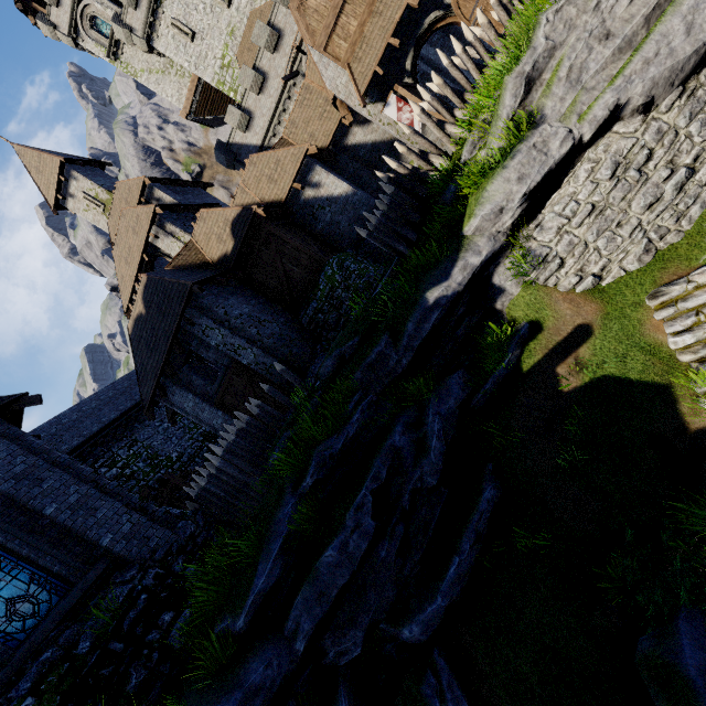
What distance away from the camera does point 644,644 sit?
18.0 ft

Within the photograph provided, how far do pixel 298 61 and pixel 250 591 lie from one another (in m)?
34.4

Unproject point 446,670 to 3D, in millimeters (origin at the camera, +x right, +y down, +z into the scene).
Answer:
(1708, 5812, 6469)

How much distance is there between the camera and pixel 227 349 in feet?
47.2

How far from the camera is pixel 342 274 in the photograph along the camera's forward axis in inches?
582

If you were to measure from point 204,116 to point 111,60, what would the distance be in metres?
10.5

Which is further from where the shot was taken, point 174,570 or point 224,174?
point 224,174

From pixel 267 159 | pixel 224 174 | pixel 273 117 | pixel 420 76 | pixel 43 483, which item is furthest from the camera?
pixel 224 174

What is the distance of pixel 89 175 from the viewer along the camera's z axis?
25734 millimetres

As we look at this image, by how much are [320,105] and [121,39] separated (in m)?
30.0

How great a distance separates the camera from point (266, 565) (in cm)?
670

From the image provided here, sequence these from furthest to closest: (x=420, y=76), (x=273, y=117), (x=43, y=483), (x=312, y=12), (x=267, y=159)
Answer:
(x=273, y=117), (x=420, y=76), (x=267, y=159), (x=312, y=12), (x=43, y=483)

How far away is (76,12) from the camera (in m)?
35.5

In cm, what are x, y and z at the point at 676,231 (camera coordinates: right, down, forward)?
(728, -274, 794)

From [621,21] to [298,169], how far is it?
1234 centimetres

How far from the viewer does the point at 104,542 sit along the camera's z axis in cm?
847

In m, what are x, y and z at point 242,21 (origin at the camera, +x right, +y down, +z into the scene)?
(-9.90, -29.61, 31.53)

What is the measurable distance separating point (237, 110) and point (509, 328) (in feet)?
101

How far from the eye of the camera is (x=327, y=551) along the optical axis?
628cm

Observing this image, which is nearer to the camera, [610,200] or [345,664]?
[345,664]

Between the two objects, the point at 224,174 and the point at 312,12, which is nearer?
the point at 312,12

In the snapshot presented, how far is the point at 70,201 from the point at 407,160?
25.0 meters

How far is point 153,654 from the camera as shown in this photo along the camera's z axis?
23.4 feet
